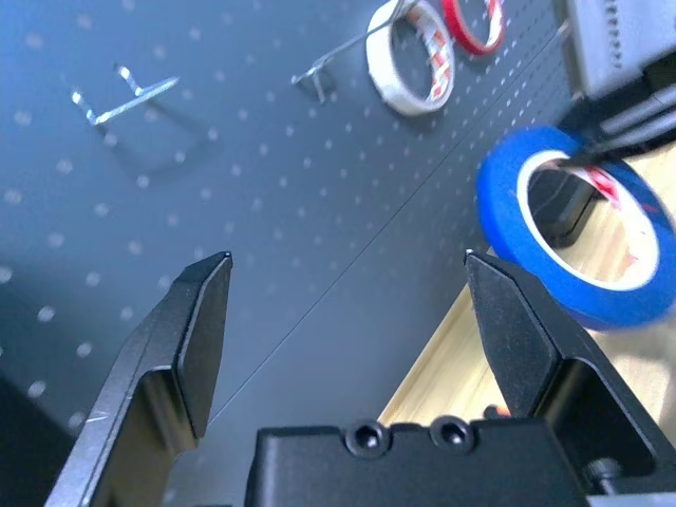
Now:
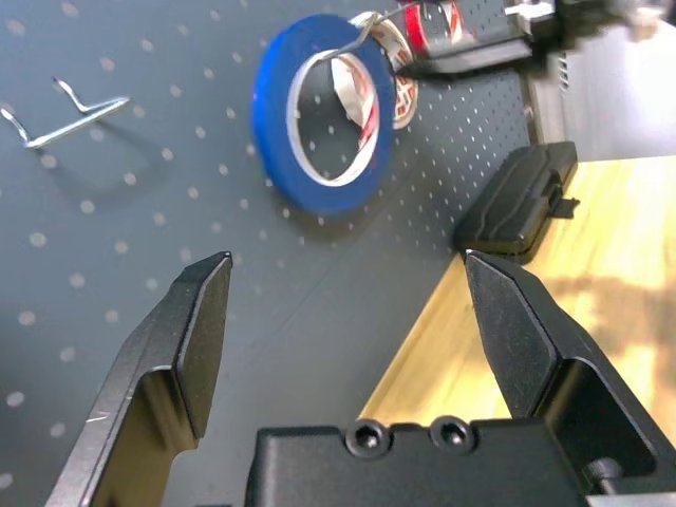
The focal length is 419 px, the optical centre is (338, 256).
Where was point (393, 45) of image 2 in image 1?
[429, 27]
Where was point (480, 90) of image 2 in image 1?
[520, 71]
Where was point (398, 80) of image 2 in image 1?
[434, 62]
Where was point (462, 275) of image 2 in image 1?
hidden
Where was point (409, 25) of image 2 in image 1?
[446, 7]
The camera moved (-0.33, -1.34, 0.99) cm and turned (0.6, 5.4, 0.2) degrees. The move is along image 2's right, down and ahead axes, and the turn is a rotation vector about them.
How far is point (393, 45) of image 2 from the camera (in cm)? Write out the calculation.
Match in image 1: (429, 27)
Lens distortion: small
Corrected for the turn = (429, 27) rotated by (-0.6, -5.4, -0.2) degrees = (387, 36)
Disparity in y = 36 - 45 = -9 px, too small to triangulate
Depth ≈ 35.3 cm
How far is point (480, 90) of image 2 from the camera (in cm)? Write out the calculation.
Match in image 1: (520, 71)
Lens distortion: small
Corrected for the turn = (520, 71) rotated by (-0.6, -5.4, -0.2) degrees = (473, 82)
Disparity in y = 82 - 90 = -8 px, too small to triangulate
Depth ≈ 54.5 cm
